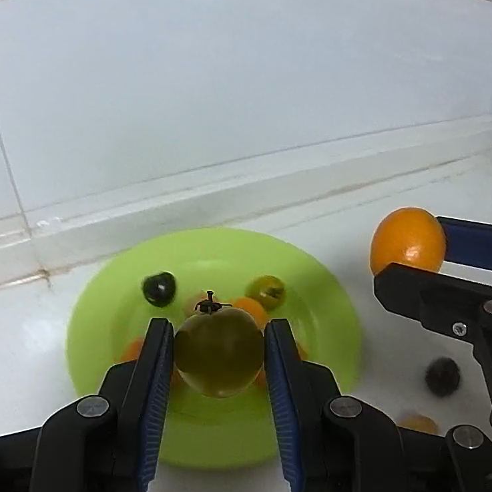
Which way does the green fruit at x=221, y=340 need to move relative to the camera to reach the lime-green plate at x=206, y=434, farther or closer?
farther
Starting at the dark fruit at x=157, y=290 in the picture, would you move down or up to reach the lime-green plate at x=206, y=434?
down
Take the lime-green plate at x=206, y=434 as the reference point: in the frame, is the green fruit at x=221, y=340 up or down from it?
up
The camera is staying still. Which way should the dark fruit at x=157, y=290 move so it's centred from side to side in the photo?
right
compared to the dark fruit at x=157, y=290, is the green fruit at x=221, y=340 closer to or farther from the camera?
closer
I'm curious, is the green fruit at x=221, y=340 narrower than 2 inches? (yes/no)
Yes
